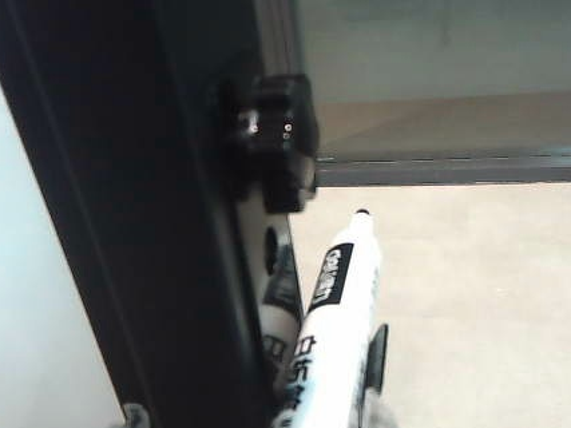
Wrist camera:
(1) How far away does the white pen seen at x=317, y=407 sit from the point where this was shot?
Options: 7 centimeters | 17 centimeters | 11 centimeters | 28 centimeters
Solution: 11 centimeters
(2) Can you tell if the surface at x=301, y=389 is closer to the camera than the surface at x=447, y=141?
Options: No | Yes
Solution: Yes
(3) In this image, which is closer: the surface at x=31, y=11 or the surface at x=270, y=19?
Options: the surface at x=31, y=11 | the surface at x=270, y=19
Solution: the surface at x=31, y=11
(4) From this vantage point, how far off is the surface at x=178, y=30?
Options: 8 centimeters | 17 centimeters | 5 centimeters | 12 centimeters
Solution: 8 centimeters
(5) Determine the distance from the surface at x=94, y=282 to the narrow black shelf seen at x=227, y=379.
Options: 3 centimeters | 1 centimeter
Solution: 3 centimeters
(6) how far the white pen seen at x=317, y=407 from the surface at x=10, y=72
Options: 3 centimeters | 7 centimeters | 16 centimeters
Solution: 7 centimeters
